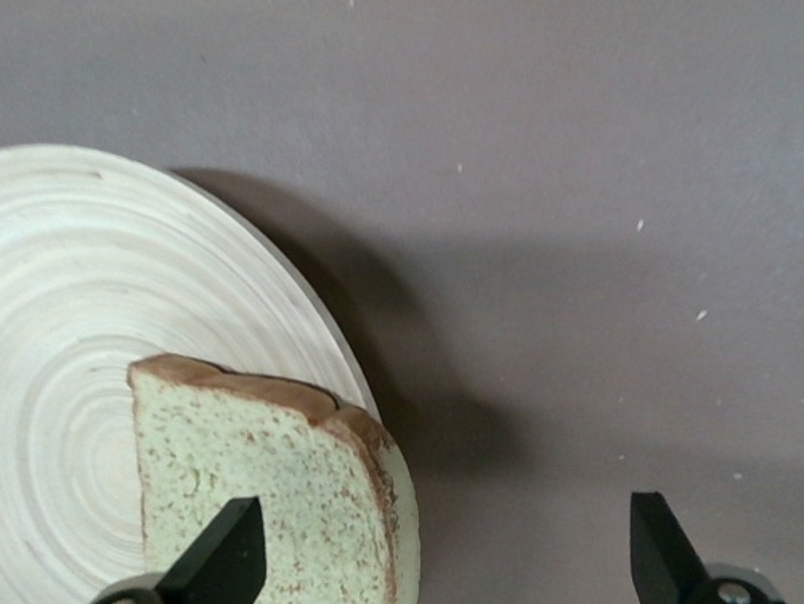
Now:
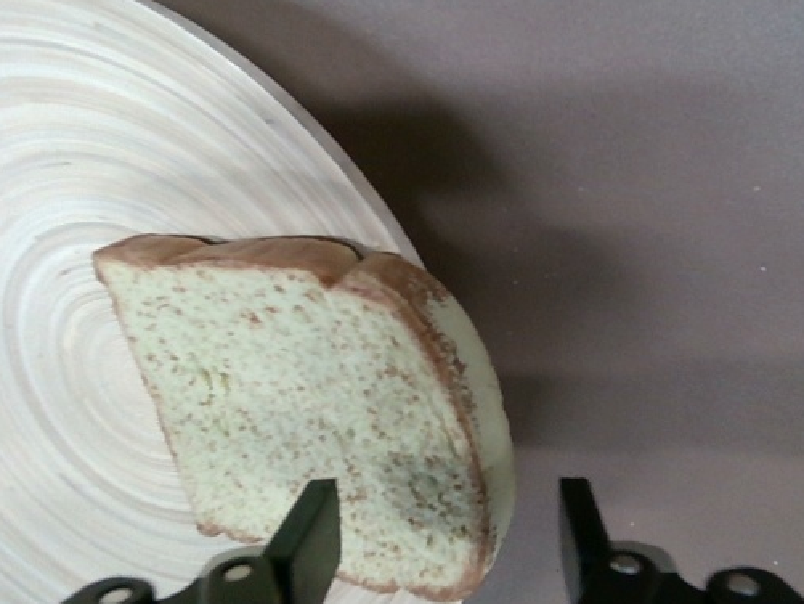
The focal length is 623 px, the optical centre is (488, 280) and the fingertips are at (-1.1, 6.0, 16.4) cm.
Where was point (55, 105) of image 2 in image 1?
[135, 253]
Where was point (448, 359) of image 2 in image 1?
[386, 490]
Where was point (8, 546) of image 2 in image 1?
out of view
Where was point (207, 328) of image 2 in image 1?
[209, 437]
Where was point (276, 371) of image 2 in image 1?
[257, 479]
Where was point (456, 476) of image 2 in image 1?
[376, 578]
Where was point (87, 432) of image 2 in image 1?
[64, 506]
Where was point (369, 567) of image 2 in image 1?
out of view
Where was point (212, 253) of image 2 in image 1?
[228, 382]
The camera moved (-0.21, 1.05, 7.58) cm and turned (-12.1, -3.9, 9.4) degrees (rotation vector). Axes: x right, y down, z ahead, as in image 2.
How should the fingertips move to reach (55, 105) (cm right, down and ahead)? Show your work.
In image 1: (135, 253)
Lens distortion: small
Without the rotation = (135, 253) rotated by (12.1, 3.9, -9.4) degrees = (172, 177)
Disparity in x = 172 - 55 = 117 px
Pixels from centre = 172 - 488 = -316 px
Depth = (focal length * move right - pixels from centre * move ahead) / disparity = (623 * (-0.21) - (-316) * 7.58) / 117 = (-130.83 - (-2395.28)) / 117 = 2264.45 / 117 = 19.4 cm
Right of the camera ~ -13.7 cm
Down from the camera ~ -5.5 cm
From the fingertips = (right, down, depth) - fingertips = (-13.7, -5.5, 19.4) - (-1.1, 6.0, 16.4) = (-12.6, -11.5, 3.0) cm
Would closing now pinch that exact spot? no
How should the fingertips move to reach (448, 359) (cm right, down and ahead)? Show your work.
In image 1: (386, 490)
Lens distortion: small
Without the rotation = (386, 490) rotated by (12.1, 3.9, -9.4) degrees = (456, 360)
Disparity in x = 456 - 448 = 8 px, too small to triangulate
Depth by eye ~ 15.4 cm
Right of the camera = (x - centre x) * depth / focal length = (448 - 488) * 15.4 / 623 = -1.0 cm
Down from the camera = (y - centre y) * depth / focal length = (359 - 280) * 15.4 / 623 = 2.0 cm
From the fingertips = (right, down, depth) - fingertips = (-1.0, 2.0, 15.4) - (-1.1, 6.0, 16.4) = (0.1, -4.0, -1.0) cm
Would closing now pinch that exact spot? no
